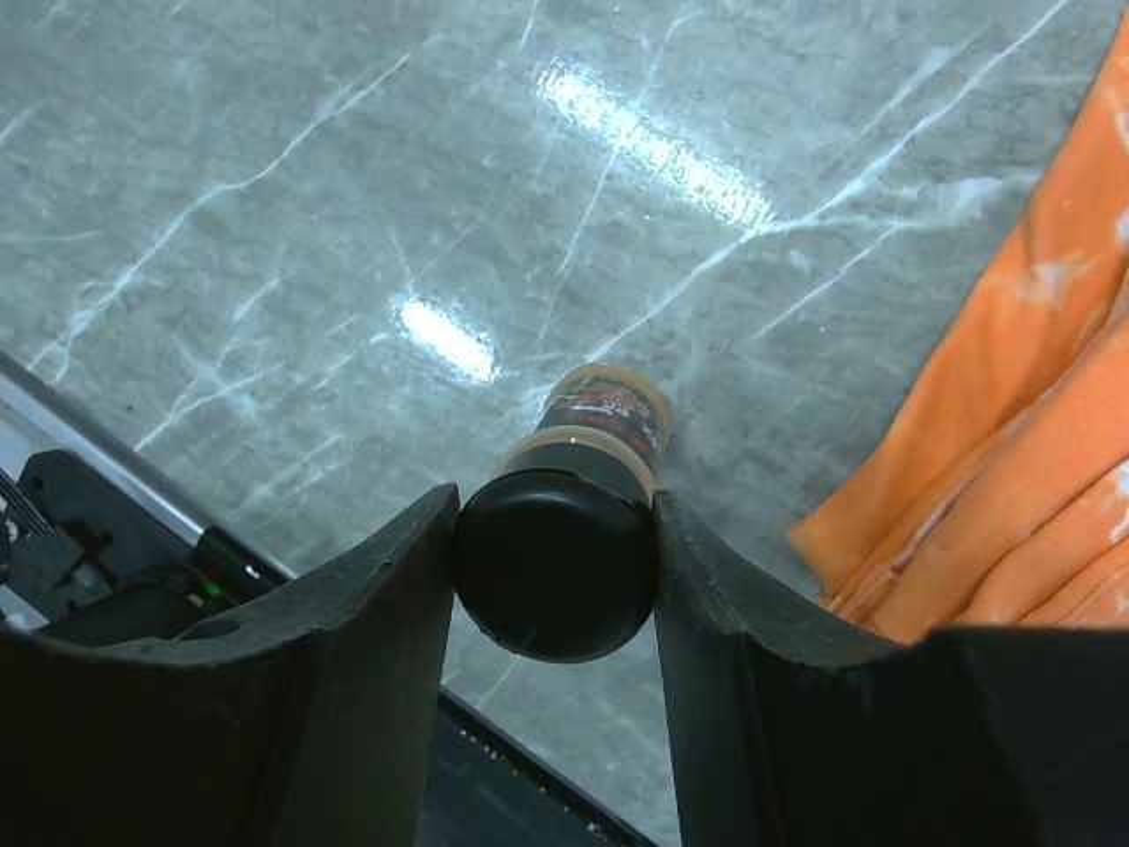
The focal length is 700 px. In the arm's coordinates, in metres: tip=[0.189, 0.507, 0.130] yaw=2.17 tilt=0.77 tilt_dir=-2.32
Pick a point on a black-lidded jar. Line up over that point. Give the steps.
Black-lidded jar: pixel (554, 542)
Spot straight below the gripper: (552, 506)
Offset right in the picture ≈ 0.005 m
Offset up in the picture ≈ -0.002 m
Picture right, in the arm's axes = (cos(yaw), sin(yaw)) = (cos(2.17), sin(2.17)) = (-0.564, 0.826)
Picture up, in the arm's axes = (-sin(yaw), cos(yaw)) = (-0.826, -0.564)
Move = offset right × picture right + offset up × picture up = 0.005 × (-0.564, 0.826) + (-0.002) × (-0.826, -0.564) = (-0.001, 0.005) m
New position = tip + move = (0.189, 0.507) + (-0.001, 0.005) = (0.188, 0.512) m
Length of the move = √((-0.001)² + 0.005²) = 0.005 m
Already lined up (within 0.02 m)? 0.005 < 0.02, so yes
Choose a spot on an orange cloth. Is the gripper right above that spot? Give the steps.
Orange cloth: pixel (985, 516)
Spot straight below the gripper: (552, 506)
Offset right in the picture ≈ 0.108 m
Offset up in the picture ≈ -0.014 m
Picture right, in the arm's axes = (cos(yaw), sin(yaw)) = (cos(2.17), sin(2.17)) = (-0.564, 0.826)
Picture up, in the arm's axes = (-sin(yaw), cos(yaw)) = (-0.826, -0.564)
Move = offset right × picture right + offset up × picture up = 0.108 × (-0.564, 0.826) + (-0.014) × (-0.826, -0.564) = (-0.049, 0.097) m
New position = tip + move = (0.189, 0.507) + (-0.049, 0.097) = (0.140, 0.604) m
Length of the move = √((-0.049)² + 0.097²) = 0.109 m
Lined up (within 0.02 m)? 0.109 ≥ 0.02, so no
